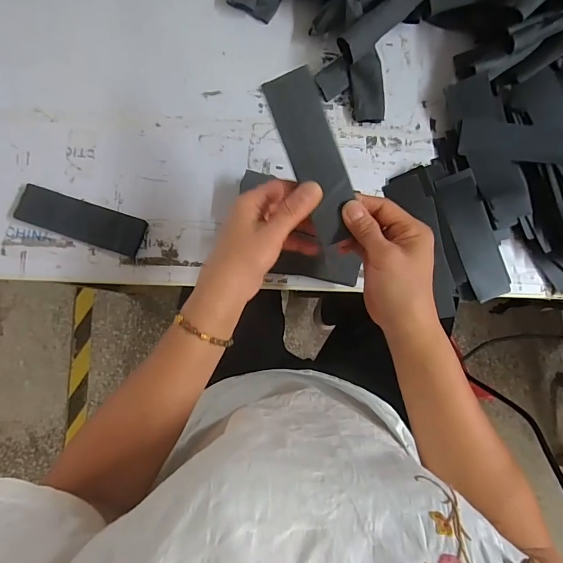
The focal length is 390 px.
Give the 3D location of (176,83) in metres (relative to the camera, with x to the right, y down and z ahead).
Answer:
(-0.132, -0.250, 0.492)

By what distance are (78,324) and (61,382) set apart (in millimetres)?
183

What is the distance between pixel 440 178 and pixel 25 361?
1.27 m

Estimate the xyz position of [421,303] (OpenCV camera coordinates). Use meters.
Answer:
(0.117, 0.019, 0.326)

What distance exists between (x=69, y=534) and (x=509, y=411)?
133.2 cm

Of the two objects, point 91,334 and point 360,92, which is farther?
point 91,334

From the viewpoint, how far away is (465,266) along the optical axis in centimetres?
48.4

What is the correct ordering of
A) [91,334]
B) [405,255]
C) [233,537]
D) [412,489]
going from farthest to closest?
[91,334] > [405,255] > [412,489] > [233,537]

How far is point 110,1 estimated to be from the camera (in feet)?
1.62

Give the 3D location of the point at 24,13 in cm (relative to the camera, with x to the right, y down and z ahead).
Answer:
(-32.6, -34.1, 49.3)

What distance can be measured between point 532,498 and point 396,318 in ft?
0.64

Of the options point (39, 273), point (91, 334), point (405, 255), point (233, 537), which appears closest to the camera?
point (233, 537)

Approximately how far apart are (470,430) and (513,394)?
3.686 feet

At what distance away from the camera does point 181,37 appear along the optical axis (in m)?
0.50

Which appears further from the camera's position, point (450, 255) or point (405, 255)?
point (450, 255)

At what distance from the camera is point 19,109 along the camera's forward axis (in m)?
0.48

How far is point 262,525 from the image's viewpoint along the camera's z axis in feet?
0.67

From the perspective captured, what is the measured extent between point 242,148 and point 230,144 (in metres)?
0.02

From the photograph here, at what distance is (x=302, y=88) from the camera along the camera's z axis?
324 millimetres

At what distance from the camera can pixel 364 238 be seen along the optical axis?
34.1cm

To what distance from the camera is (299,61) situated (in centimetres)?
50.1

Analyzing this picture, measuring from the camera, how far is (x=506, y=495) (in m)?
0.33
